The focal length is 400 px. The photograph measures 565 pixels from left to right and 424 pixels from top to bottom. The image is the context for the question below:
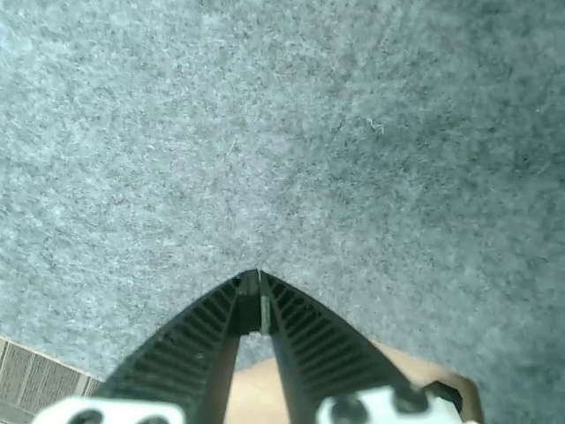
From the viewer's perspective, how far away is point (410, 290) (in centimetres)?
18.8

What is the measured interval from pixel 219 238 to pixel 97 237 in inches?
2.38

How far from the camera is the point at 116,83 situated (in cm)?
17.5

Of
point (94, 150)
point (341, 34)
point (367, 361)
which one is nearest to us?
point (367, 361)

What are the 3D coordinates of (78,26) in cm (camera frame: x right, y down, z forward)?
(-8.6, -7.9, 16.9)

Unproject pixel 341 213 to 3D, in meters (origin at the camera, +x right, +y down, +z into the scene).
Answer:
(0.028, 0.000, 0.183)

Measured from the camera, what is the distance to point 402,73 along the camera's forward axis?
165 millimetres

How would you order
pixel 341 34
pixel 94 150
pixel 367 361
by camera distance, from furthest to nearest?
pixel 94 150 > pixel 341 34 > pixel 367 361

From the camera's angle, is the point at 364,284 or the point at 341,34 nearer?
the point at 341,34

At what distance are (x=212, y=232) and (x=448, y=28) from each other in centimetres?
13.4

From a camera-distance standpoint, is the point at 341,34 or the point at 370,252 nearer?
the point at 341,34

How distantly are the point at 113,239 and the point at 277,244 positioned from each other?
0.265 feet

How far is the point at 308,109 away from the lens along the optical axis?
17.1cm

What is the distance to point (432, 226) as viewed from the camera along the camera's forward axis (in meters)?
0.180

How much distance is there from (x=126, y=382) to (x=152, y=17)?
14.5 centimetres

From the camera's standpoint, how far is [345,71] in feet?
0.546

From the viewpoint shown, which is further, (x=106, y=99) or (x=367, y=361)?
(x=106, y=99)

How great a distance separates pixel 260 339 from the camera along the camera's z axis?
0.204 metres

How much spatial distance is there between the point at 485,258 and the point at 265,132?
4.53 inches

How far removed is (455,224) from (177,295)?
0.454ft

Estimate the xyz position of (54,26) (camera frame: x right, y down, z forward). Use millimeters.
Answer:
(-97, -79, 170)

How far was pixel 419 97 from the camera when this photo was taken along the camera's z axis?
16.7 cm

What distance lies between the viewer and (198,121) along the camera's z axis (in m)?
0.177
